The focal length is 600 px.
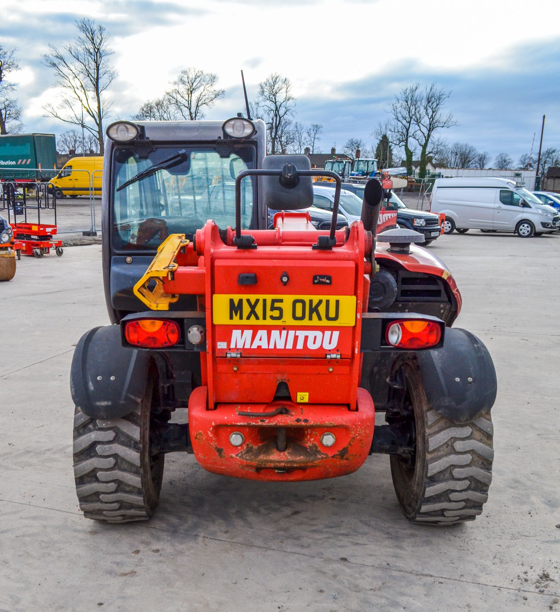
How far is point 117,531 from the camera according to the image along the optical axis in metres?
3.09

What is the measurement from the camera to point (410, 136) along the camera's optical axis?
58.1 meters

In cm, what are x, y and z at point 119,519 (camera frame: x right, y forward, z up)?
(-82, 304, -109)

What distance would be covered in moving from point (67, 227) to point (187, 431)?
745 inches

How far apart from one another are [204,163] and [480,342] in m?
2.54

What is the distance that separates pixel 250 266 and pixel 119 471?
1.23 metres

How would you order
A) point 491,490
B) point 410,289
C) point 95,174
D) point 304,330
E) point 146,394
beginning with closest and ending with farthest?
point 304,330
point 146,394
point 491,490
point 410,289
point 95,174

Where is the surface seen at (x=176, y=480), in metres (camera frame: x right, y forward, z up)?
(-0.63, 3.65, -1.07)

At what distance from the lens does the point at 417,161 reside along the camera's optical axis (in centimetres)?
6056

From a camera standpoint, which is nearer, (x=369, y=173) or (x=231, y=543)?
(x=231, y=543)

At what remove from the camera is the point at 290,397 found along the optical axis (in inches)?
108

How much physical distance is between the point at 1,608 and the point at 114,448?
2.58 feet

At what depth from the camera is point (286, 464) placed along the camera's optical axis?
268 cm

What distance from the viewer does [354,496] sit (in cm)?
348

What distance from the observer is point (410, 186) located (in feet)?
150

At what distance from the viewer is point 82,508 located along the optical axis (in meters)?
2.99

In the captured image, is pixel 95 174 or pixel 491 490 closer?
pixel 491 490

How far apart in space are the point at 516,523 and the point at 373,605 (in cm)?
110

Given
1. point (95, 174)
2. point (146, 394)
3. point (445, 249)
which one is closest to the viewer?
point (146, 394)

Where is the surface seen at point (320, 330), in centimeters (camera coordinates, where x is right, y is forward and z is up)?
(17, 256, -10)

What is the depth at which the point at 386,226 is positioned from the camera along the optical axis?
403 inches

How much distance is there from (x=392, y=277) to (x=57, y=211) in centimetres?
2441
